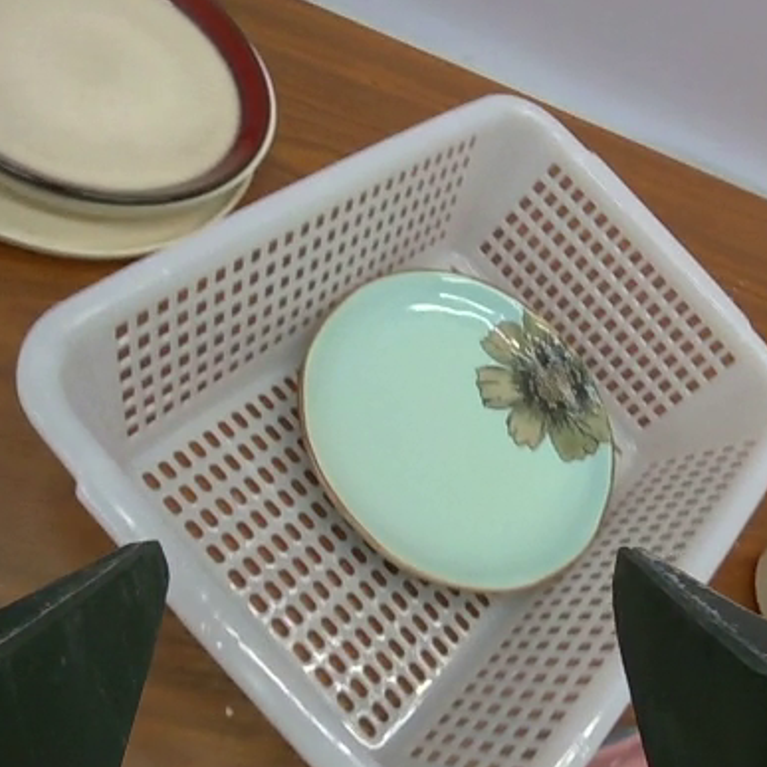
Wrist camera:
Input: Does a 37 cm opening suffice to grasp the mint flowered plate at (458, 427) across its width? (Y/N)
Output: Y
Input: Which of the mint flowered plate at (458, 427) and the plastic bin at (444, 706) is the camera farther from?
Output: the mint flowered plate
